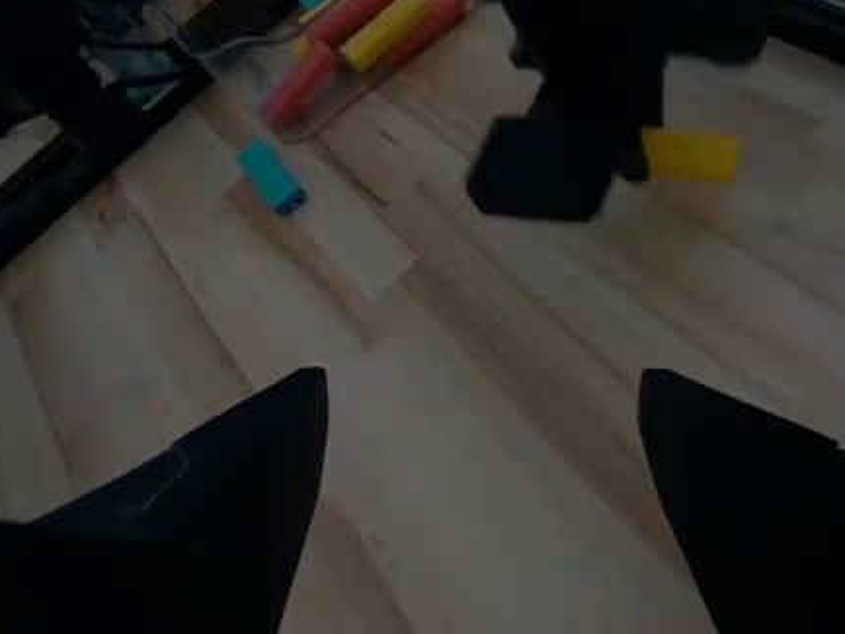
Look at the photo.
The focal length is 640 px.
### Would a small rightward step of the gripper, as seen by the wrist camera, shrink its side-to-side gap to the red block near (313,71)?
No.

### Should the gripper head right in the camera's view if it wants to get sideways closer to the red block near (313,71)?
No.

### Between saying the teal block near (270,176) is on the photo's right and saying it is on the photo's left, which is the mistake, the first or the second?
The first.

